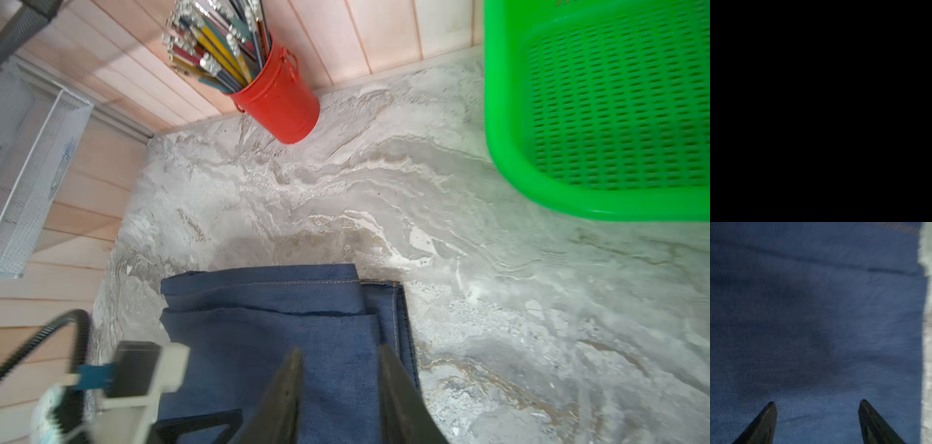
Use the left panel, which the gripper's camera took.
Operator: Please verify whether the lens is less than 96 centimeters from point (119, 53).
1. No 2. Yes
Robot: 2
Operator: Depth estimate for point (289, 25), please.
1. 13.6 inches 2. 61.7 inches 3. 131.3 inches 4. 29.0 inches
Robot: 1
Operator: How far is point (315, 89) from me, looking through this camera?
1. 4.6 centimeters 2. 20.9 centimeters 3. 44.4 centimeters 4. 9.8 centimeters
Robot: 3
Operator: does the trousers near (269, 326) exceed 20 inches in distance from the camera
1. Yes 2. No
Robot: 2
